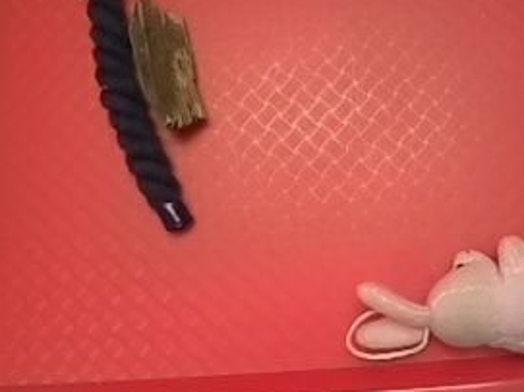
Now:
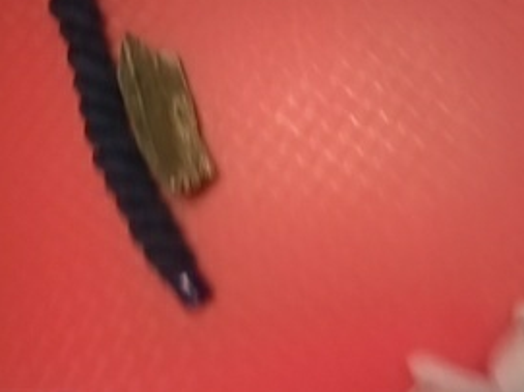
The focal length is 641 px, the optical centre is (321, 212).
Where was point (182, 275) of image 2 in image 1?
[168, 204]
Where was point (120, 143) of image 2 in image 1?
[126, 85]
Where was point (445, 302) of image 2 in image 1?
[395, 246]
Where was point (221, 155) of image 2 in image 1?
[212, 104]
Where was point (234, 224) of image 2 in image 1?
[218, 165]
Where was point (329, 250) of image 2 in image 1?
[299, 193]
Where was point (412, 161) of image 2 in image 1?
[377, 123]
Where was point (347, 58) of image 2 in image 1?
[328, 32]
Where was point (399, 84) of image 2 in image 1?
[371, 57]
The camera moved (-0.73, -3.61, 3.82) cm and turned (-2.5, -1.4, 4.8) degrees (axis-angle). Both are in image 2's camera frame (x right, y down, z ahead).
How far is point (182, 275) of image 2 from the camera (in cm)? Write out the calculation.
Same point in image 1: (168, 204)
Lens distortion: small
Without the rotation = (168, 204) rotated by (2.5, 1.4, -4.8) degrees = (183, 188)
Parallax in y = 188 − 275 = -87 px
Pixels from centre = 188 − 212 = -24 px
Depth = (focal length × move down − pixels from centre × move ahead) ÷ parallax = (641 × (-3.61) − (-24) × 3.82) ÷ (-87) = (-2314.01 − (-91.68)) ÷ (-87) = -2222.33 ÷ (-87) = 25.5 cm
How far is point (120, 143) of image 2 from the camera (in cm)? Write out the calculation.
Same point in image 1: (126, 85)
Lens distortion: small
Without the rotation = (126, 85) rotated by (2.5, 1.4, -4.8) degrees = (130, 73)
Parallax in y = 73 − 143 = -70 px
Pixels from centre = 73 − 212 = -139 px
Depth = (focal length × move down − pixels from centre × move ahead) ÷ parallax = (641 × (-3.61) − (-139) × 3.82) ÷ (-70) = (-2314.01 − (-530.98)) ÷ (-70) = -1783.03 ÷ (-70) = 25.5 cm
